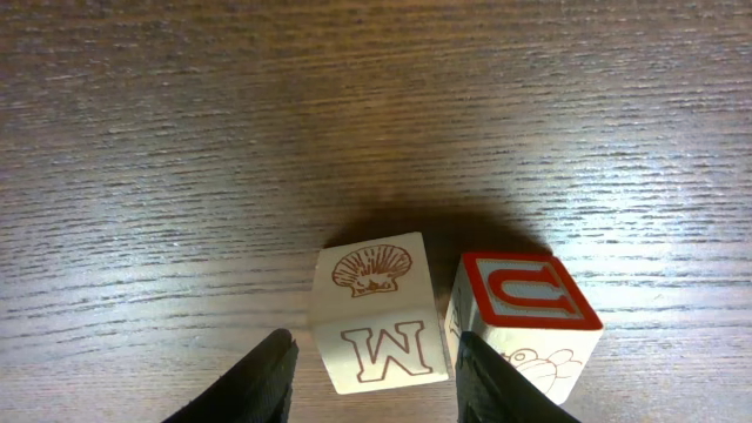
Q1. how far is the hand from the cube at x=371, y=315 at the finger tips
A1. I'd put it at 1 cm.

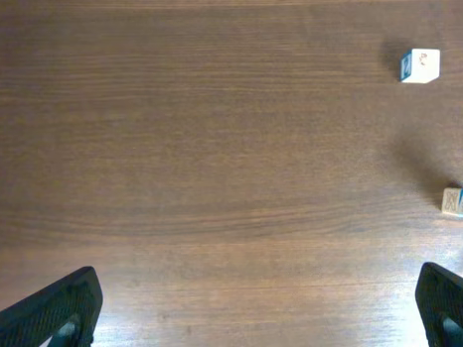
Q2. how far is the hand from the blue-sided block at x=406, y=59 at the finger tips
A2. I'd put it at 36 cm.

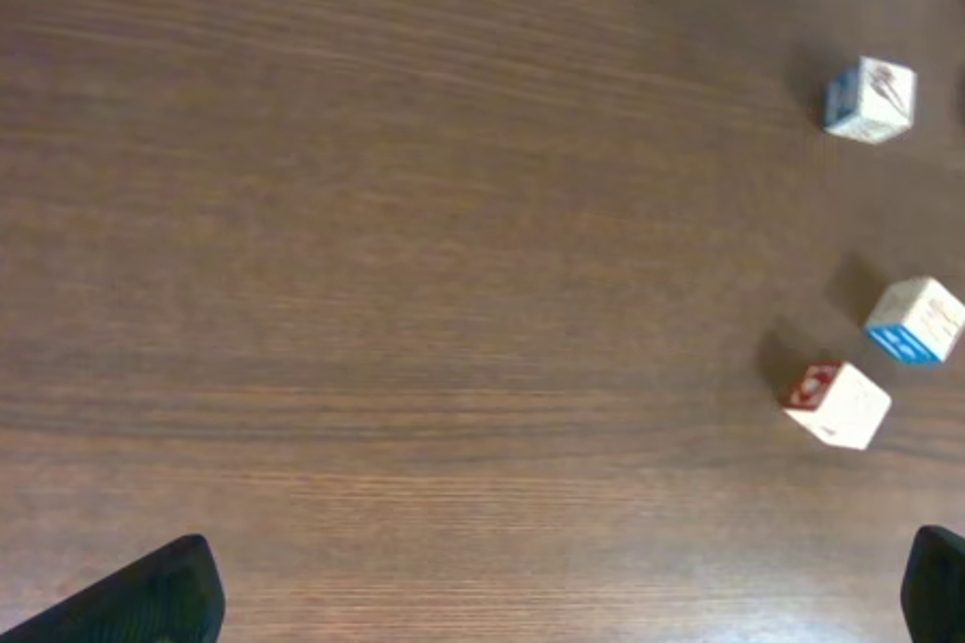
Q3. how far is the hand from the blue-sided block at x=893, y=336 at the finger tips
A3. I'd put it at 31 cm.

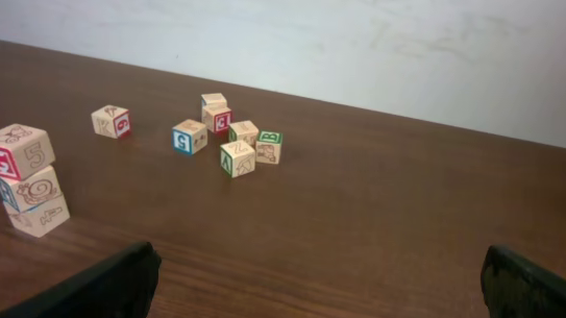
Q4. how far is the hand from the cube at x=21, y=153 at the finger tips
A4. I'd put it at 28 cm.

